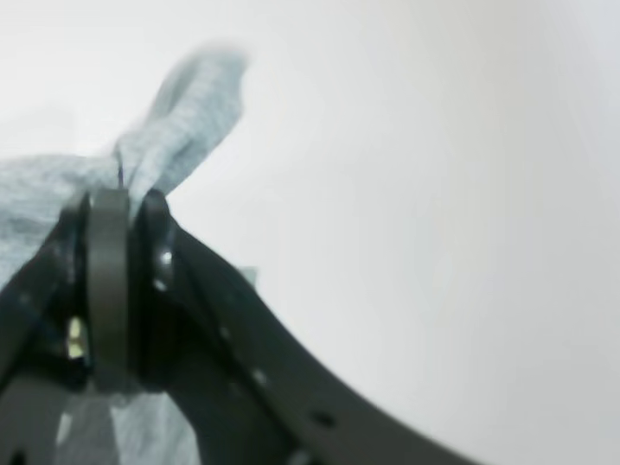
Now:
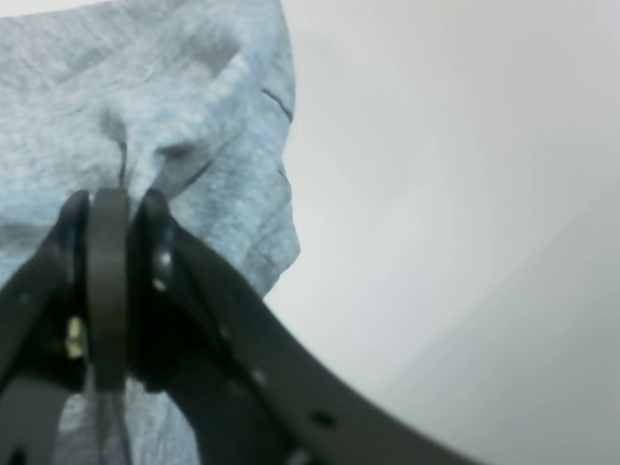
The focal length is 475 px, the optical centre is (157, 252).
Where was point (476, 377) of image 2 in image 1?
out of view
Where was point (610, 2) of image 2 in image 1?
[612, 345]
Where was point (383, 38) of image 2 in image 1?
hidden
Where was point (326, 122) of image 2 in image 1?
out of view
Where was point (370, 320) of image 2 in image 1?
out of view
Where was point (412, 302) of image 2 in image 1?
out of view
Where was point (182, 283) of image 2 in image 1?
on the gripper
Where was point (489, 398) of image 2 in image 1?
out of view
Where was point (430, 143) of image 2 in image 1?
out of view
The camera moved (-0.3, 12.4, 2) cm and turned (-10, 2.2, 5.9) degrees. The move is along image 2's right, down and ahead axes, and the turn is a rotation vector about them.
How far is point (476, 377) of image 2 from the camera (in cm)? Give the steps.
In image 1: out of view, so can't triangulate
Depth ≈ 22.4 cm
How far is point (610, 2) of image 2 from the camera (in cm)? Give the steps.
In image 1: (612, 345)
Lens distortion: too large to triangulate
Depth ≈ 27.3 cm
